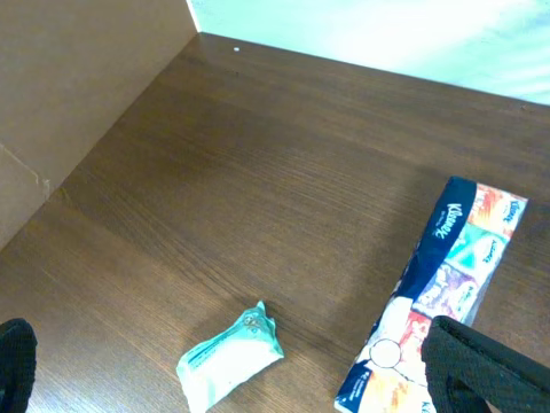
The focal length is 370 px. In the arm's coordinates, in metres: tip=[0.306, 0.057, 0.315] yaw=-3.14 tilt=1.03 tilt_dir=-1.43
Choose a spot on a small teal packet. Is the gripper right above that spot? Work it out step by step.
Small teal packet: at (228, 357)
Going straight down, the gripper lands: below the image
Gap right in the image: about -0.078 m
Gap up in the image: about 0.046 m
Image right, in the arm's axes = (cos(yaw), sin(yaw)) = (cos(-3.14), sin(-3.14)) = (-1.000, -0.002)
Image up, in the arm's axes = (-sin(yaw), cos(yaw)) = (0.002, -1.000)
Move = gap right * image right + gap up * image up = -0.078 * (-1.000, -0.002) + 0.046 * (0.002, -1.000) = (0.078, -0.046) m
Target = tip + move = (0.306, 0.057) + (0.078, -0.046) = (0.384, 0.011) m
Length of the move = sqrt(0.078^2 + (-0.046)^2) = 0.091 m
Lined up (within 0.02 m)? 0.091 >= 0.02, so no
